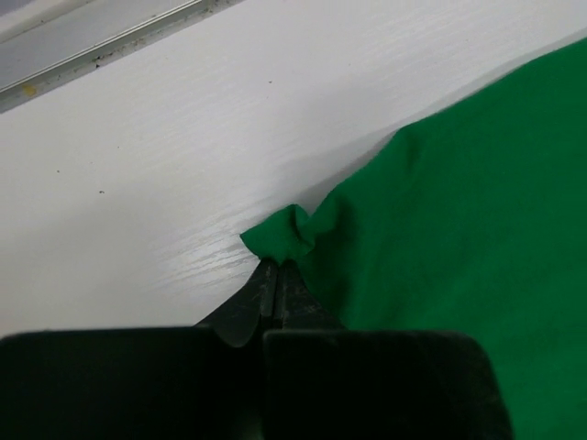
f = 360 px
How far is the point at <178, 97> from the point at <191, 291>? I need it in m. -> 0.087
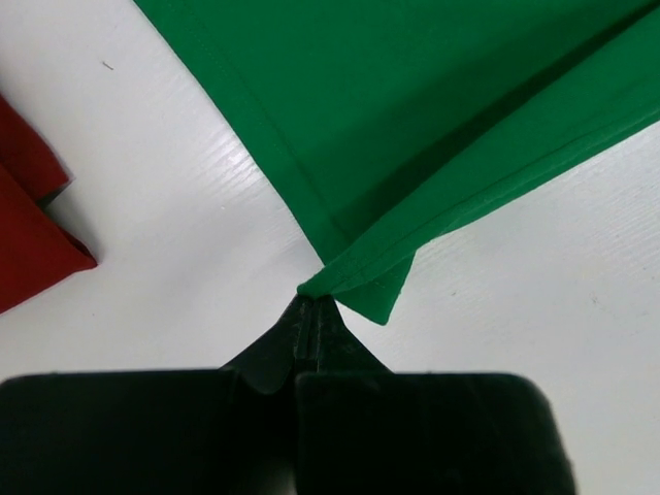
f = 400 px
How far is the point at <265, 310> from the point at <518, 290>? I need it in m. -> 0.154
